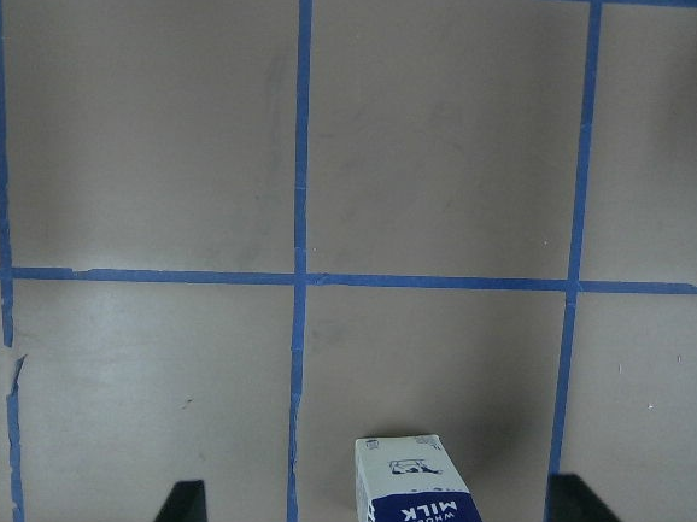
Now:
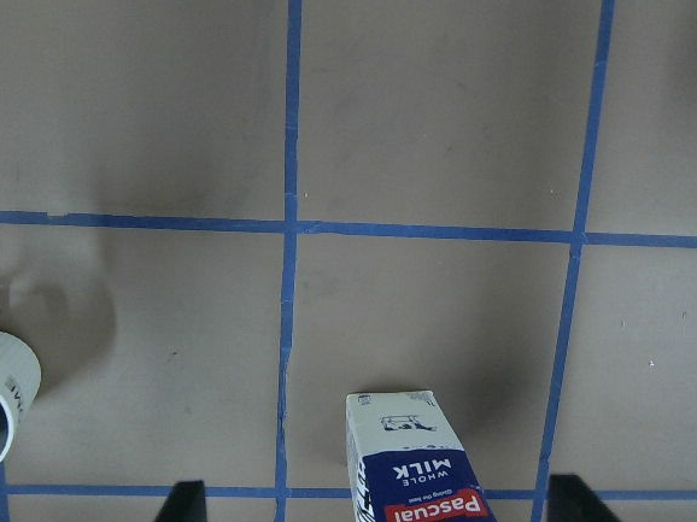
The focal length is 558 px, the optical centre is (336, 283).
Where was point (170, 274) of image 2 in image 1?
[186, 325]
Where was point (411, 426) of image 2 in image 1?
[418, 469]
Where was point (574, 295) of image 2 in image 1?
[572, 341]
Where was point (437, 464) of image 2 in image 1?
[443, 506]
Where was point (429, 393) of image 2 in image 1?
[435, 437]
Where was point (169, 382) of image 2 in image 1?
[184, 429]
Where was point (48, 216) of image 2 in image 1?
[73, 271]
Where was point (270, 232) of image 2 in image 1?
[281, 283]
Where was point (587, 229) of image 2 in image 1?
[581, 278]
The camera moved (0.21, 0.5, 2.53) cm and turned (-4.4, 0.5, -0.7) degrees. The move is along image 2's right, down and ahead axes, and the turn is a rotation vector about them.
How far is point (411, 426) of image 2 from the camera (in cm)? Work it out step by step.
Match in image 1: (418, 469)
Lens distortion: small
With the camera's turn undone = (418, 469) rotated by (4.4, -0.5, 0.7) degrees = (409, 423)
Shift in y = 423 - 426 = -3 px, too small to triangulate
Estimated depth ≈ 40.9 cm
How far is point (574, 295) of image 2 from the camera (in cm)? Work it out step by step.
Match in image 1: (572, 341)
Lens distortion: small
With the camera's turn undone = (572, 341) rotated by (4.4, -0.5, 0.7) degrees = (565, 301)
Shift in x = 565 - 574 = -9 px, too small to triangulate
Estimated depth ≈ 47.2 cm
